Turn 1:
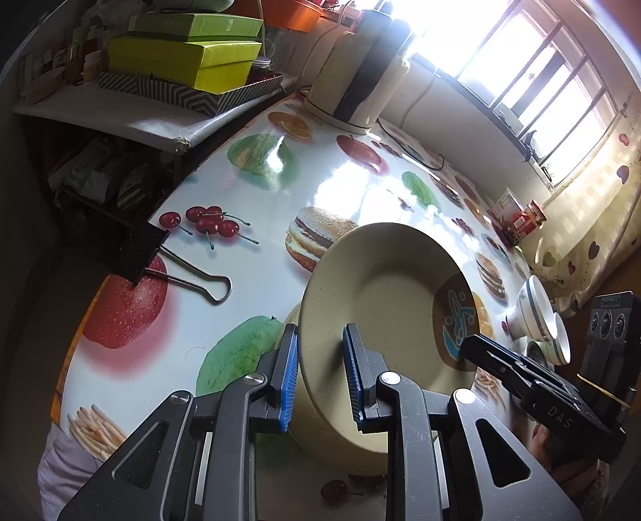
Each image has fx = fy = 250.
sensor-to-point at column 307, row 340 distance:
11.4 centimetres
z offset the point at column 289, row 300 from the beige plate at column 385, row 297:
3.0 centimetres
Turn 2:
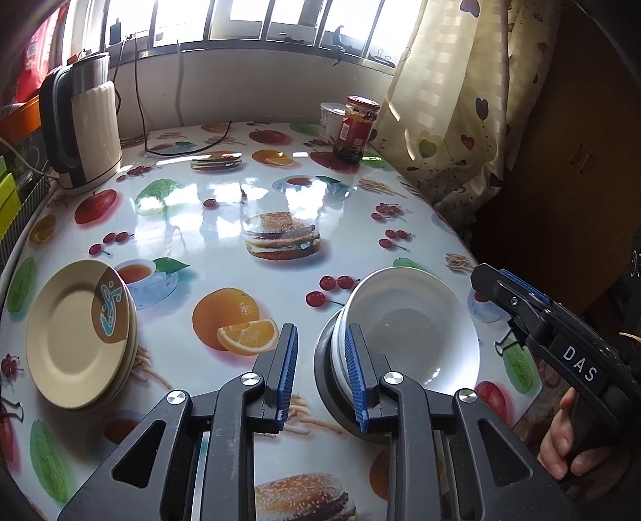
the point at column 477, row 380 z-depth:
22.5 centimetres
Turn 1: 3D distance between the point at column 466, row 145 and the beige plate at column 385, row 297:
69.7 centimetres
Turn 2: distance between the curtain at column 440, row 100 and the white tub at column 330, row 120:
28.7 centimetres
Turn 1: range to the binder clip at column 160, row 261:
15.5 centimetres
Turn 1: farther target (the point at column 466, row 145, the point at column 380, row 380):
The point at column 466, row 145
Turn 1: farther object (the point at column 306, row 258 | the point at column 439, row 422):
The point at column 306, row 258
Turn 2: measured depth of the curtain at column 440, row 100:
44.1 centimetres
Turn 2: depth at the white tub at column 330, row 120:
46.5 centimetres
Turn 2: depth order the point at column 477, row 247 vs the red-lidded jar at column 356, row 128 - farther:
The point at column 477, row 247
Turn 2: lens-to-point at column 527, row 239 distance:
71.1 centimetres
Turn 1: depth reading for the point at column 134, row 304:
13.1 centimetres
